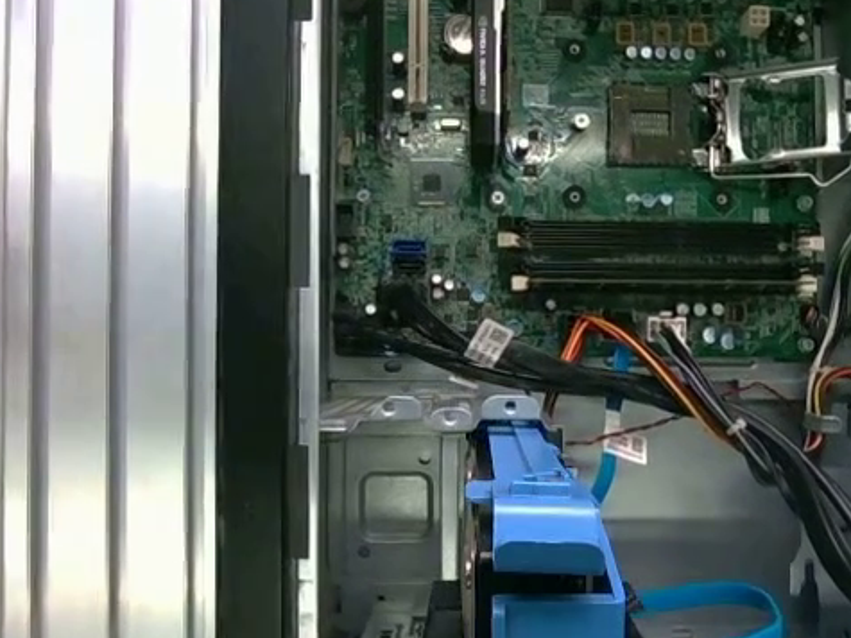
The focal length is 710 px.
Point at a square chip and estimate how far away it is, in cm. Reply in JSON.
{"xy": [651, 133], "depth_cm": 35.7}
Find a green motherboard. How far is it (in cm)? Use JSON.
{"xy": [626, 0], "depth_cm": 35.9}
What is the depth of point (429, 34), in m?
0.35
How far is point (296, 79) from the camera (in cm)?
19.9
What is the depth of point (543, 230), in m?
0.35
